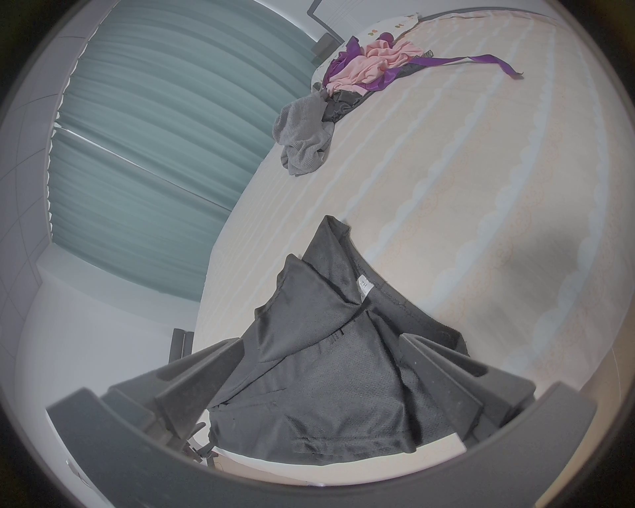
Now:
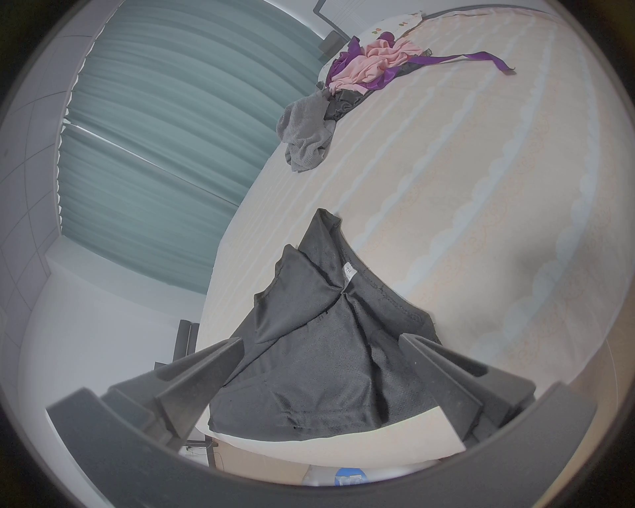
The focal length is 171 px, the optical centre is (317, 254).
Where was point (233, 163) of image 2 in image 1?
[225, 167]
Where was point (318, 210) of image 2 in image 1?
[326, 218]
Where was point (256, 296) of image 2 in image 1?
[257, 310]
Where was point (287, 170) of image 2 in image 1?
[283, 174]
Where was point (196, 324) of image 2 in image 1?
[191, 333]
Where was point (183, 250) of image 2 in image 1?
[174, 257]
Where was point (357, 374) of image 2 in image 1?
[387, 399]
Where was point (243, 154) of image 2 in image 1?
[235, 158]
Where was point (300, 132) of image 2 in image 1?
[299, 133]
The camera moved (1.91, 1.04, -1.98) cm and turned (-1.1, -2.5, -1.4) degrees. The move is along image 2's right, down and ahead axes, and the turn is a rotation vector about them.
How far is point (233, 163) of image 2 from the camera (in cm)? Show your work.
In image 1: (225, 167)
Lens distortion: too large to triangulate
Depth ≈ 136.7 cm
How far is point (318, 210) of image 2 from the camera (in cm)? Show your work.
In image 1: (326, 218)
Lens distortion: small
With the camera's turn undone = (326, 218) rotated by (1.1, 2.5, 1.4) degrees = (334, 215)
Parallax in x = 334 − 318 = 16 px
Pixels from centre = 334 − 317 = 17 px
Depth = (focal length × move right − pixels from centre × move ahead) ÷ parallax = (171 × 1.91 − 17 × (-1.98)) ÷ 16 = (326.61 − (-33.66)) ÷ 16 = 360.27 ÷ 16 = 22.5 cm
